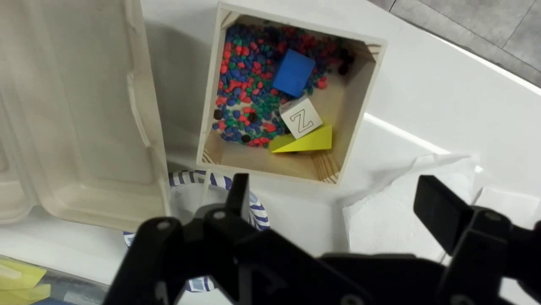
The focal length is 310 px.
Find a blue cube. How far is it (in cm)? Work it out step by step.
Pixel: (296, 66)
Edges: (284, 92), (301, 53)
Size in pixels = √((301 − 284)² + (92 − 53)²) = 43 px
True size ≈ 3.6 cm
Depth = focal length × true size ÷ size in pixels = 310 × 3.6 ÷ 43 = 26.0 cm
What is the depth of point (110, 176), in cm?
31.3
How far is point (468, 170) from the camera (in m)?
0.348
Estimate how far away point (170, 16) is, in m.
0.279
